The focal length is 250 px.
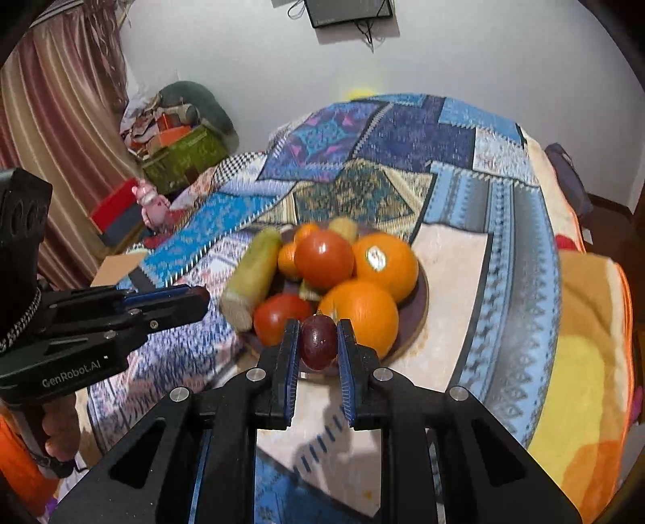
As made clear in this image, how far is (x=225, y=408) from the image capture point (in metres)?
0.061

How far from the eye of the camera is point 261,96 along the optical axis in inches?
47.41

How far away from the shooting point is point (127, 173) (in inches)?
48.77

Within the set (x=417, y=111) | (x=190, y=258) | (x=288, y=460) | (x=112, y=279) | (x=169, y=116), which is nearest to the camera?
(x=288, y=460)

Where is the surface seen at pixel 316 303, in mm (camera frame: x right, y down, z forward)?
(1, 29, 200)

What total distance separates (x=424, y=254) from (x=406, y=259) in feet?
0.239

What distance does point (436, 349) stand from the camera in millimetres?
179

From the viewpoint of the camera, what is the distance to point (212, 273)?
29.6 centimetres

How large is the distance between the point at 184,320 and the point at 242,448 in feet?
0.345

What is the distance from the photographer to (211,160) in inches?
55.71

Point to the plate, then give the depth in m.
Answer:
(419, 306), 0.205 m

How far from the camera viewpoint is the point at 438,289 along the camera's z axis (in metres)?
0.217

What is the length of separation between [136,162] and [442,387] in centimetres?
191.2

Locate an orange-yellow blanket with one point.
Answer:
(585, 343)

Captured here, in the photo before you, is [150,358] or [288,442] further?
[150,358]

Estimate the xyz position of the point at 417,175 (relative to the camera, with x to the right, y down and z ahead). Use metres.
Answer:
(0.155, -0.140, 0.339)

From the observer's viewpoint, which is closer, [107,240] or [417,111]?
[417,111]

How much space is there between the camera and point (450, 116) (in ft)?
1.311

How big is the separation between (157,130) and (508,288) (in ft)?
5.708
